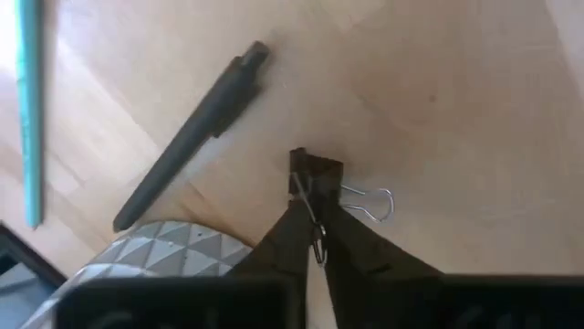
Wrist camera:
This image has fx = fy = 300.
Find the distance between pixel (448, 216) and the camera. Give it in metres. 0.101 m
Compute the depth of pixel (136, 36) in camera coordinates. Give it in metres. 0.107 m
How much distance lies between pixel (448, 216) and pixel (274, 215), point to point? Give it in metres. 0.066 m
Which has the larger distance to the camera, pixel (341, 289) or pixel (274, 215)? Pixel (274, 215)
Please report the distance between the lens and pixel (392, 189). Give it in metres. 0.103 m
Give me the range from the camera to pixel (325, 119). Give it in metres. 0.099 m
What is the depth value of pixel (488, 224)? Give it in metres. 0.098 m
